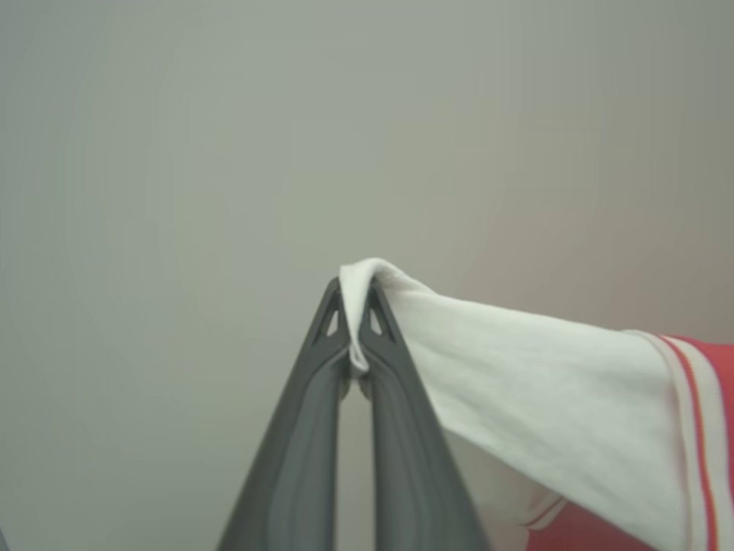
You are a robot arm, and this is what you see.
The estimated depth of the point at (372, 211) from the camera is 10.2 in.
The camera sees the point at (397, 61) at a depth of 9.2 in.
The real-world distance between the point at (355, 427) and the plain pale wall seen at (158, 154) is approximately 10.6 in.
